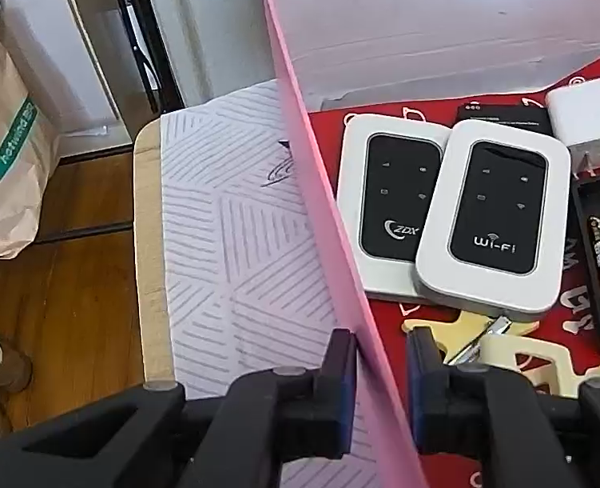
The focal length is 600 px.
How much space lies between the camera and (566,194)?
0.24 m

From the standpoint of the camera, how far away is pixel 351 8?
0.27 metres

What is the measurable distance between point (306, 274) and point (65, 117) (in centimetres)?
112.9

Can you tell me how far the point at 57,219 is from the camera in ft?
4.07

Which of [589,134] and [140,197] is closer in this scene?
[589,134]

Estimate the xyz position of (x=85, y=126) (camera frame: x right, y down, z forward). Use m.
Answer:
(-0.484, -0.254, 1.254)

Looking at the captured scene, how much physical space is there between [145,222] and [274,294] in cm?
8.9

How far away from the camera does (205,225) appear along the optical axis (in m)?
0.29

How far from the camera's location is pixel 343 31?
0.918ft

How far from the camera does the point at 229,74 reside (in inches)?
44.69

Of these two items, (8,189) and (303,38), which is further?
(8,189)

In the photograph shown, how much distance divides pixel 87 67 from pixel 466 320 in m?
1.13

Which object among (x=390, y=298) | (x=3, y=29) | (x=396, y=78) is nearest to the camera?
(x=390, y=298)

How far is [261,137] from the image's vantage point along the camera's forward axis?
0.33 metres

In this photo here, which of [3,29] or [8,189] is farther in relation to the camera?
[3,29]

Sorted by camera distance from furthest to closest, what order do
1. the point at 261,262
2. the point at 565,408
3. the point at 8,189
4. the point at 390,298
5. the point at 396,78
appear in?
the point at 8,189, the point at 396,78, the point at 261,262, the point at 390,298, the point at 565,408

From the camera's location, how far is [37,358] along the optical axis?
104.7 cm

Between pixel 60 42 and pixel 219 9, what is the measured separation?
0.35 metres

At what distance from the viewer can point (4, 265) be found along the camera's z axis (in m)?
1.20

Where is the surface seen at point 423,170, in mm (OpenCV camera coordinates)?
(56, -34, 268)

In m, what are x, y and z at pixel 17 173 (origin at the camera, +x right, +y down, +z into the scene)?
(-0.496, -0.114, 0.952)

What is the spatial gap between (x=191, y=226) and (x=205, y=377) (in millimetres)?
83

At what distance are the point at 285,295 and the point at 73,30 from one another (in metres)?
1.03
